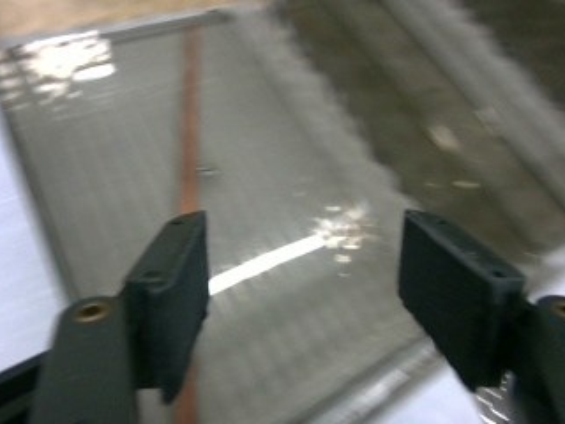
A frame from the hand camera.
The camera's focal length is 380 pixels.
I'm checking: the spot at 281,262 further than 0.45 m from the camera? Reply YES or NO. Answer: NO
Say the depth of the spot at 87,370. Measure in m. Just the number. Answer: 0.052
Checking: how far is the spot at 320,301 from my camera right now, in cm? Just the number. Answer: 19.6
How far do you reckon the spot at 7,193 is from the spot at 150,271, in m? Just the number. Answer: 0.162
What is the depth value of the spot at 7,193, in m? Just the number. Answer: 0.186
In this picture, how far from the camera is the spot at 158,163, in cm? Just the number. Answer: 21.3
